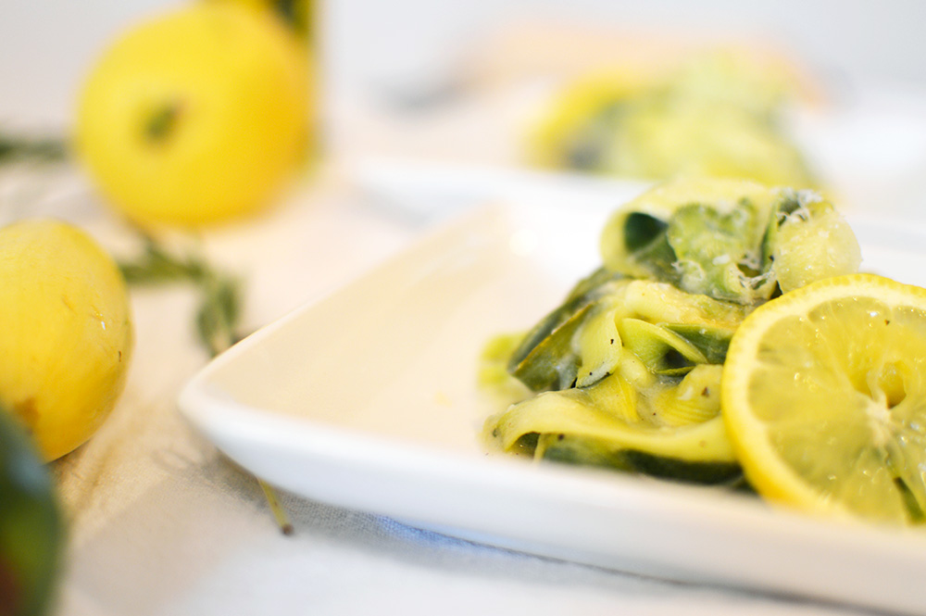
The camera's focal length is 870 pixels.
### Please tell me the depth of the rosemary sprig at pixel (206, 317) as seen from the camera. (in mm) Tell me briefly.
Around 247 millimeters.

